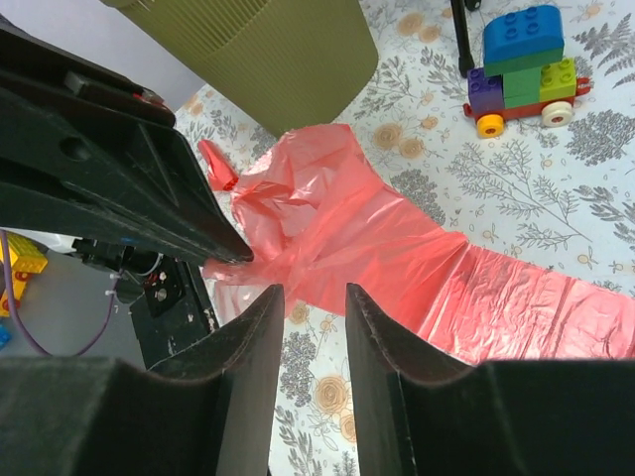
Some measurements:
How far does the camera sit from pixel (539, 368)? Measure in millimetres. Format: JSON
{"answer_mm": 34}
Say which is nearer to the lens: pixel (470, 205) or pixel (352, 59). Format: JSON
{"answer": "pixel (470, 205)"}
does pixel (513, 110) exceed 300 mm in distance from the camera
Format: JSON
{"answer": true}
Pixel (513, 110) from pixel (539, 368), distance? Measure in millimetres. Format: JSON
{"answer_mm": 455}
What depth does the camera see pixel (100, 159) at? Measure in millimetres. Format: JSON
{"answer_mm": 140}
Based on this photo, what's the distance between pixel (336, 211) and pixel (100, 159)? Measure in millimetres. Format: JSON
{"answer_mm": 94}
